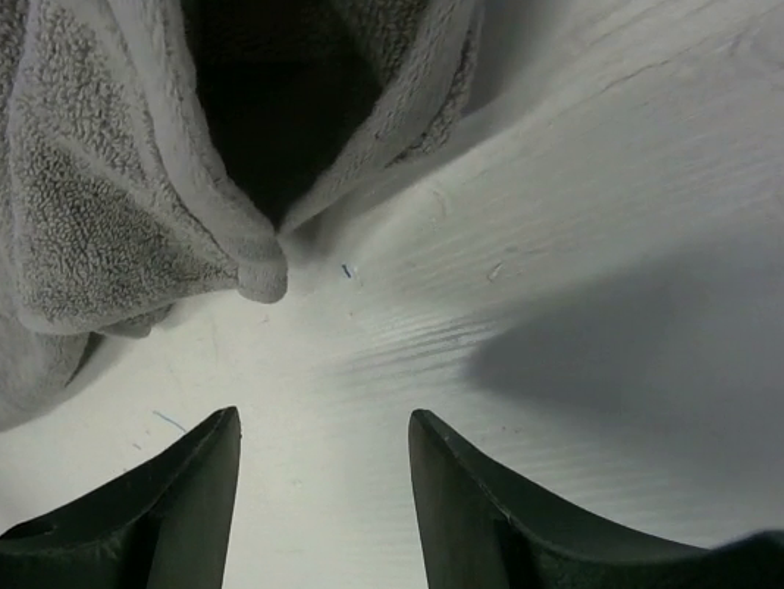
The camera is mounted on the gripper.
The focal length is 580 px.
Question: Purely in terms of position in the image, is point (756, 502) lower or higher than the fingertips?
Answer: Lower

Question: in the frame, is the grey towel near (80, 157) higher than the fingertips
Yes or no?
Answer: Yes

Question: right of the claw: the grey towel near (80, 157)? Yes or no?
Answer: No

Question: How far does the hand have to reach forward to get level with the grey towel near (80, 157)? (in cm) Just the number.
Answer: 2.7

